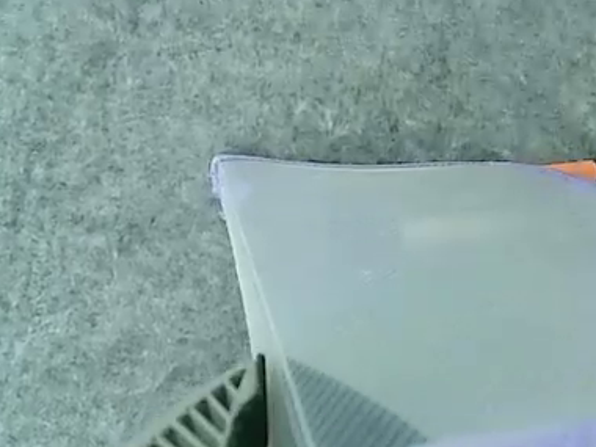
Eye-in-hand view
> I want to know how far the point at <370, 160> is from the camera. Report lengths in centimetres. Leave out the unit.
25.0
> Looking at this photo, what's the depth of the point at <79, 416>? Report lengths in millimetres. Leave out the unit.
228
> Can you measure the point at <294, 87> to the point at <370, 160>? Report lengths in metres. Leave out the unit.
0.037
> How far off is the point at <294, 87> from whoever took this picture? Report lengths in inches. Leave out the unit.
9.8
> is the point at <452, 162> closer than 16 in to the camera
Yes.
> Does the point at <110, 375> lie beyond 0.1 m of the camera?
Yes.
